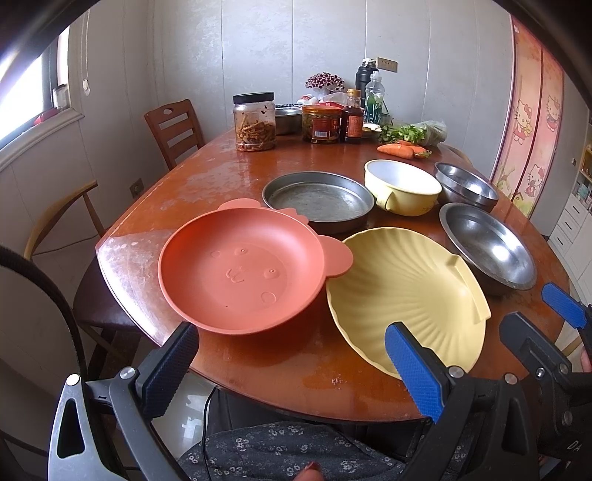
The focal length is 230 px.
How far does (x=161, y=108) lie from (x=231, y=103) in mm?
415

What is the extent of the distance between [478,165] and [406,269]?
1.733 m

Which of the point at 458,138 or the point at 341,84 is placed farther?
the point at 458,138

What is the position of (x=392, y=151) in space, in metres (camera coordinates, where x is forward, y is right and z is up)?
(0.468, 0.239, 0.259)

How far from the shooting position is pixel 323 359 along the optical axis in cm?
14.7

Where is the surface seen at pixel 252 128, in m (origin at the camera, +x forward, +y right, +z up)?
(0.433, -0.089, 0.283)

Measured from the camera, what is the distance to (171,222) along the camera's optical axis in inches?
10.69

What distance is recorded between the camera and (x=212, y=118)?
113.1 centimetres

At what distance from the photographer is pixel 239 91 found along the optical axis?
1015mm

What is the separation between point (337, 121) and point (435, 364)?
1.873 feet

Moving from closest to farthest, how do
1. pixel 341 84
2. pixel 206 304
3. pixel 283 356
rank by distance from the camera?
1. pixel 283 356
2. pixel 206 304
3. pixel 341 84

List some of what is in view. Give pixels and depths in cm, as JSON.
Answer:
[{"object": "handle", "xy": [383, 198], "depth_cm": 24.4}, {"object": "yellow shell-shaped plate", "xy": [403, 296], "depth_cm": 17.8}, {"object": "flat metal pan", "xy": [318, 200], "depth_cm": 29.9}, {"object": "orange bear-face plate", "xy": [241, 276], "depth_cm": 19.6}, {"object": "wooden table", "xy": [222, 178], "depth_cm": 36.6}, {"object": "wide steel bowl", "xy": [488, 244], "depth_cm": 22.2}]

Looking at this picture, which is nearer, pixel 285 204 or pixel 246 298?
pixel 246 298

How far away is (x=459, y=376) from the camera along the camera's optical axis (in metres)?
0.060

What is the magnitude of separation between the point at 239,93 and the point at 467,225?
1.319m

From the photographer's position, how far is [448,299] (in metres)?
0.170

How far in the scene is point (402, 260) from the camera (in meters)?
0.205

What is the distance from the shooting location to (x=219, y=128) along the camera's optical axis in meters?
1.179
